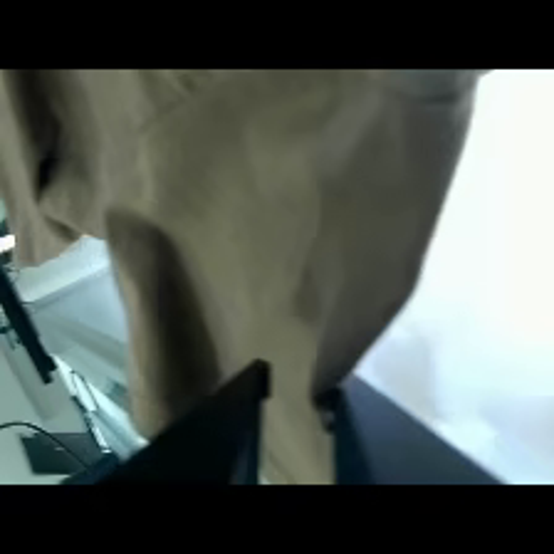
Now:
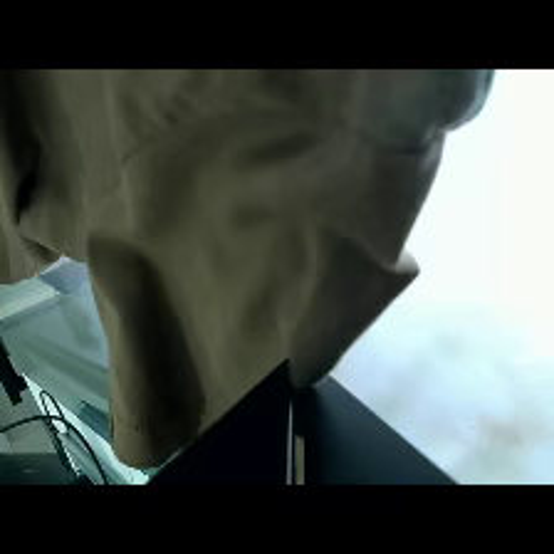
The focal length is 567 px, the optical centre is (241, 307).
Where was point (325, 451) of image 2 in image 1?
on the gripper
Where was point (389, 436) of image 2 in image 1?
on the gripper
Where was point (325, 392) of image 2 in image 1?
on the gripper
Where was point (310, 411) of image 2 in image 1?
on the gripper
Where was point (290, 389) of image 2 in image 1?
on the gripper
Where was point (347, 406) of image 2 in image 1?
on the gripper
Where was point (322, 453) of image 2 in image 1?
on the gripper
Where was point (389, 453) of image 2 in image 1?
on the gripper
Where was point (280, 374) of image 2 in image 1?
on the gripper
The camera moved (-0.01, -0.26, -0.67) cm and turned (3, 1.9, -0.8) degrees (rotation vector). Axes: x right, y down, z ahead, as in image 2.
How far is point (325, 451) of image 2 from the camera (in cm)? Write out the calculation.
In image 1: it moves with the camera, so can't triangulate
Depth ≈ 11.9 cm
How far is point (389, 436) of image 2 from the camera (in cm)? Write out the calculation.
In image 1: it moves with the camera, so can't triangulate
Depth ≈ 11.6 cm
